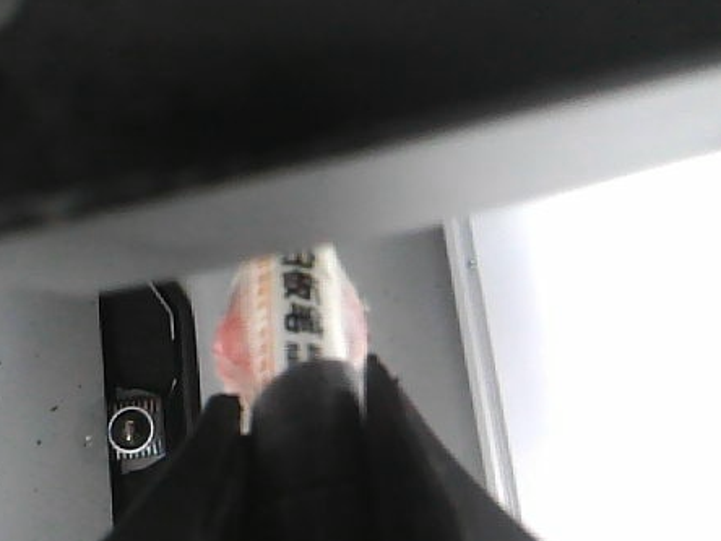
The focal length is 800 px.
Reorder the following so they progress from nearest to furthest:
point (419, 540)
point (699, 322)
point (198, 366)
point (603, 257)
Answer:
point (419, 540)
point (699, 322)
point (603, 257)
point (198, 366)

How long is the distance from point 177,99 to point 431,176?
0.034 metres

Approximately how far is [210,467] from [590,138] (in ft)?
0.209

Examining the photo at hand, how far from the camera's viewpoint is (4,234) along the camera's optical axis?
96mm

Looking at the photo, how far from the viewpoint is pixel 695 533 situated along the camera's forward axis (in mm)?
342

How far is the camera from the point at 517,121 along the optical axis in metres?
0.090

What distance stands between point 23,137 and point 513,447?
360 millimetres

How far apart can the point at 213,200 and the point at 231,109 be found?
1.2 cm

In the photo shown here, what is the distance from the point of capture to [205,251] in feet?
0.390

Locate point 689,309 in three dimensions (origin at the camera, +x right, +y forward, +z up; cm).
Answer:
(13.4, 34.3, -1.6)

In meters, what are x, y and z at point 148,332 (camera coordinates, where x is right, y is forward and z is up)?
(-0.262, 0.977, -0.077)

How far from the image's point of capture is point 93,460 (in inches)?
32.45

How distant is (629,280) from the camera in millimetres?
363

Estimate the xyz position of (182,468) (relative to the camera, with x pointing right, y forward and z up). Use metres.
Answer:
(-0.020, 0.091, -0.023)

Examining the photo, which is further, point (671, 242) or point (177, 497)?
point (671, 242)

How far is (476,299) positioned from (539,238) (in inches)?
2.05

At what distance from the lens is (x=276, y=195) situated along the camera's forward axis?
0.317 ft

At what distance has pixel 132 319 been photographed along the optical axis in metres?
0.965

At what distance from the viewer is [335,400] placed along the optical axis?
110 millimetres

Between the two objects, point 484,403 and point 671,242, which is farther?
point 484,403

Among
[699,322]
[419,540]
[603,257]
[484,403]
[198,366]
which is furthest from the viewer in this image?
[198,366]

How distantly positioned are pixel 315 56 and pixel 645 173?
0.982 feet

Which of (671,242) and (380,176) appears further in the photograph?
(671,242)
